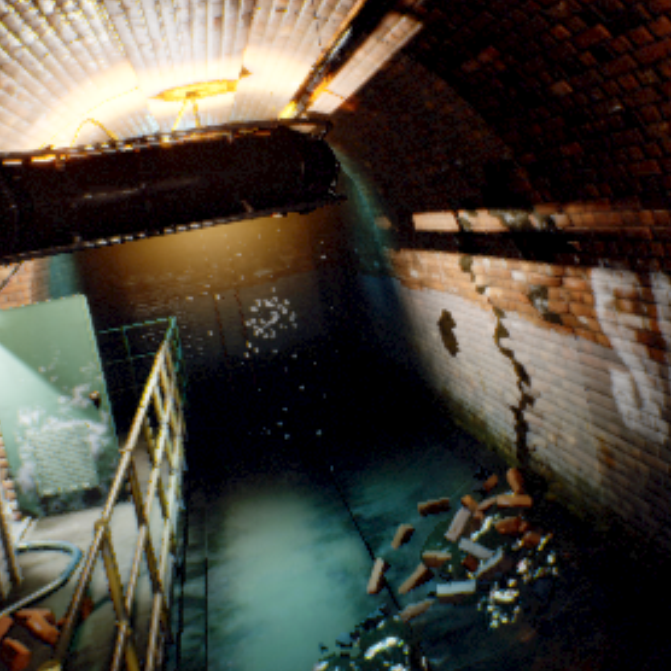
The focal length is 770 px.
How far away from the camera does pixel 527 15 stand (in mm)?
3591

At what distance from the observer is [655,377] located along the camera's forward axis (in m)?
4.55

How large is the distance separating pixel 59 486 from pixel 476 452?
4273 mm

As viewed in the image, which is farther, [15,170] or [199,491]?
[199,491]

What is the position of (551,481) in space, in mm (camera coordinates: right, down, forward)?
(1850, 1226, 6601)

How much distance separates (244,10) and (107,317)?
412 inches

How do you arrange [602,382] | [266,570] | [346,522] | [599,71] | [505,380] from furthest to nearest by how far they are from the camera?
[346,522], [266,570], [505,380], [602,382], [599,71]

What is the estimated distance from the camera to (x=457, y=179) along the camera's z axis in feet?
21.5

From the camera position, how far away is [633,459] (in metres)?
5.08

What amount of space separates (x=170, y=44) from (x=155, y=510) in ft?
14.6

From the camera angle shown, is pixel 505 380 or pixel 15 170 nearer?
pixel 15 170

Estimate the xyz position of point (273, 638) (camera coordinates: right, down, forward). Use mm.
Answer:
(-510, 2563, 6827)

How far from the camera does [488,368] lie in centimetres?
759

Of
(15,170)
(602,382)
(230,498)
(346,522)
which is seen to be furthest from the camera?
(230,498)

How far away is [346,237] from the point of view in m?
13.8

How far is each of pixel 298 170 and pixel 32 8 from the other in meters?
1.63

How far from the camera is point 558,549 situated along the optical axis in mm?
6142

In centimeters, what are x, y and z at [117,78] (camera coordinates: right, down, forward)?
(-172, -205, 606)

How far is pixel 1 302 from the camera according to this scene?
319 inches

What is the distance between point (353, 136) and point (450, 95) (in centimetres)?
309

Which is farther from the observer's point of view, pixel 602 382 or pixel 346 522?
pixel 346 522

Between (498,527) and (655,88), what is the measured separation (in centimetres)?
459

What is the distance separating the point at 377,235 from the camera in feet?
36.9
